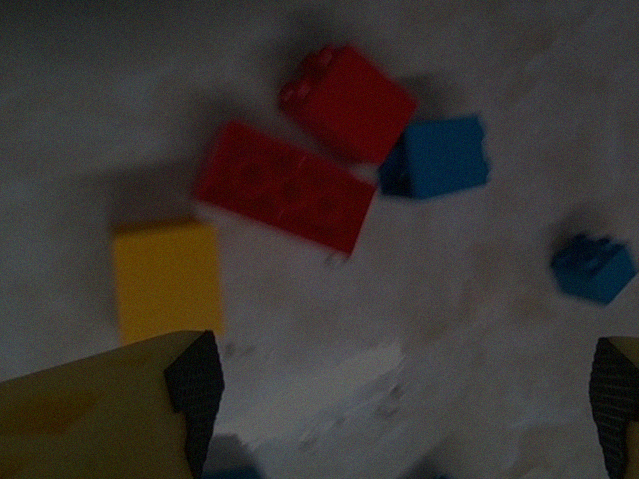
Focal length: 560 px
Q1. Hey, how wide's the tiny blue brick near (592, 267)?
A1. 40 mm

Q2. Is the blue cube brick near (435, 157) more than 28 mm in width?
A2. yes

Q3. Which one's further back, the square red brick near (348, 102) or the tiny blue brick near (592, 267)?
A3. That's the tiny blue brick.

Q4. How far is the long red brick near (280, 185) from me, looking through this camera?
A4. I'd say 207 mm.

